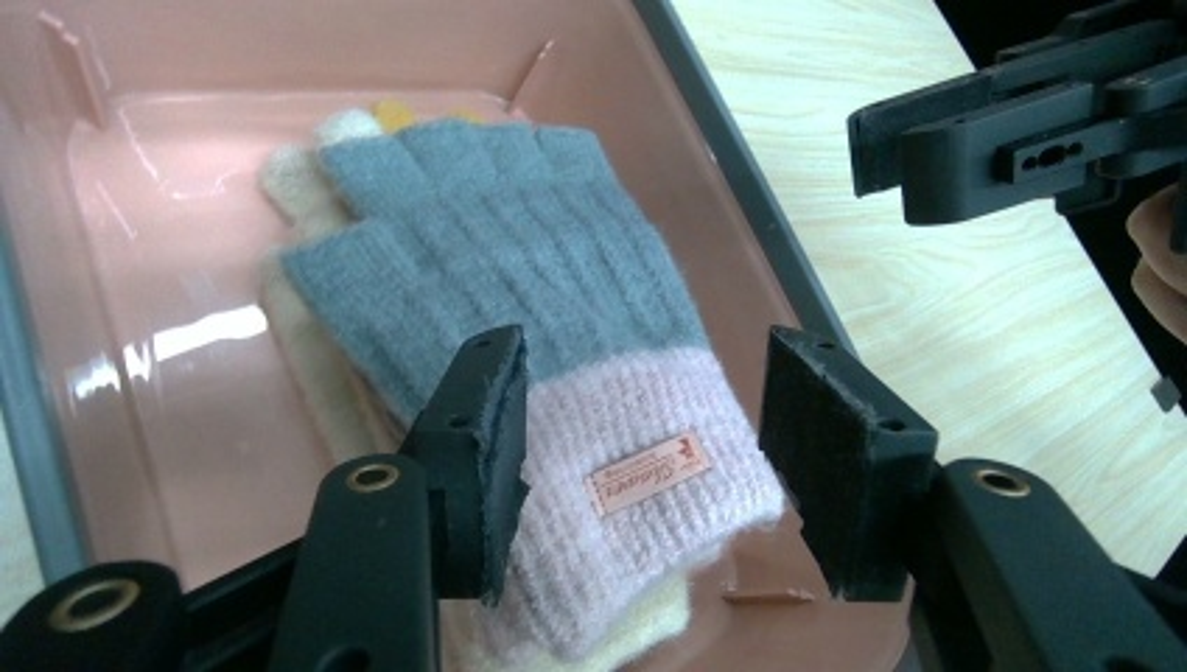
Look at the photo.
**Would a person carrying the small label over to the pink bin near (172, 169) have to move it toward the right or the left side of the photo?
a) left b) right**
a

**To put the cream glove where the small label is, should it go right or left in the photo?
a) right b) left**
a

**Which direction in the image, down or up, should the pink bin near (172, 169) be moved toward the small label?
a) up b) down**
b

**The gripper's maximum opening is 0.03 m. Is the small label too wide to go between the fingers?
a) No b) Yes**
a

